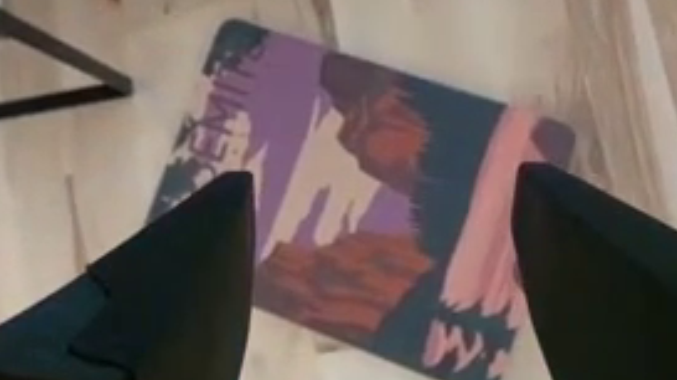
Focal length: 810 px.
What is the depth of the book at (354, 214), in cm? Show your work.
Real size ≈ 15.1 cm
Edge pixels: (314, 329), (404, 74)
Apparent size = √((404 - 314)² + (329 - 74)²) = 270 px
Depth = focal length × real size / apparent size = 810 × 15.1 / 270 = 45.3 cm
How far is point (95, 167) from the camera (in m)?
0.49
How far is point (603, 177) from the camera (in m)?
0.44
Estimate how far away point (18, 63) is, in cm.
51.2
